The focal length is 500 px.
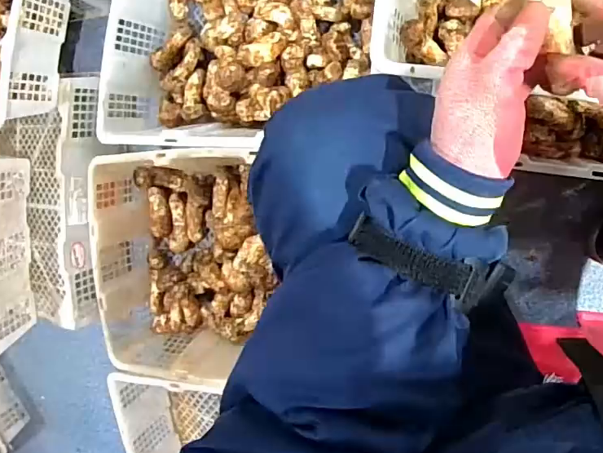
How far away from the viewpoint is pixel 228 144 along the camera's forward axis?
735 mm

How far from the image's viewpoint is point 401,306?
0.271 metres

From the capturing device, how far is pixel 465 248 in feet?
0.925

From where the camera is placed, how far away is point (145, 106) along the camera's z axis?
0.872m

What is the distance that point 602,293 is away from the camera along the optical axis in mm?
727

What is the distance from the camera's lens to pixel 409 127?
1.167ft

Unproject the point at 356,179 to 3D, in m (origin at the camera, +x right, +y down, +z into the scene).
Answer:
(0.037, -0.031, 0.339)

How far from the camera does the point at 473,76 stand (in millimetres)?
280

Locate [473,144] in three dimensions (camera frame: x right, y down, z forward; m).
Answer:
(0.098, -0.048, 0.276)

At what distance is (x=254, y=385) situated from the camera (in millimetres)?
312

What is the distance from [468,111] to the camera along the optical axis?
274 mm
